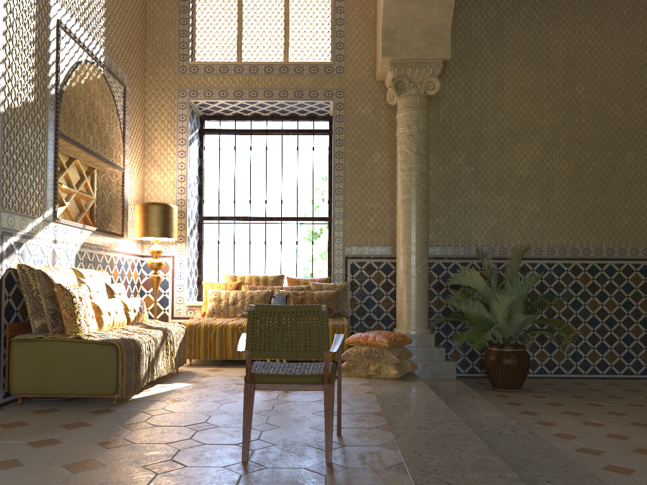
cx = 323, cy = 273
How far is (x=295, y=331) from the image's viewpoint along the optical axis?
14.2 feet

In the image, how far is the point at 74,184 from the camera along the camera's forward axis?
8590mm

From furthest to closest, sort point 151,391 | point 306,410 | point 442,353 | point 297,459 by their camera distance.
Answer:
point 442,353 > point 151,391 > point 306,410 > point 297,459

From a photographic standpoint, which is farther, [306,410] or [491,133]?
[491,133]

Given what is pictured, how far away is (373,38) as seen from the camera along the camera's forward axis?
429 inches

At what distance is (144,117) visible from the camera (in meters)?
10.9

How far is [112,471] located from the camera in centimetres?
404

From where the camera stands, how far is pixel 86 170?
8984 millimetres

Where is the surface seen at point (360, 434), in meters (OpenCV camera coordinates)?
(0.34, 1.47, 5.12)

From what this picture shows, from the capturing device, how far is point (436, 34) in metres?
9.75

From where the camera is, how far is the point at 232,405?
631 centimetres

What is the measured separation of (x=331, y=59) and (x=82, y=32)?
15.7ft

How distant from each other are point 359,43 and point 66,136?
5931 millimetres

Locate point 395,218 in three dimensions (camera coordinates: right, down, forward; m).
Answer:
(1.40, -1.07, 10.80)

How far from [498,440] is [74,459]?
3.91 m

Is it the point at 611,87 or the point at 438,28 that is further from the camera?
the point at 611,87

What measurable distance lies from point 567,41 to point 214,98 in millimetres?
6942

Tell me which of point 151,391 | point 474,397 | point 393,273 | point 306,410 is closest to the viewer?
point 306,410

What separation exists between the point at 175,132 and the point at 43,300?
214 inches

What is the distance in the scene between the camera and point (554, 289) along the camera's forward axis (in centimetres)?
1073

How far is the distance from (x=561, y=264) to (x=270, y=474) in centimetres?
851

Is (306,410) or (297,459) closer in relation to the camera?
(297,459)

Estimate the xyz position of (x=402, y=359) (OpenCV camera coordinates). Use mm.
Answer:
(1243, 1338, 8773)
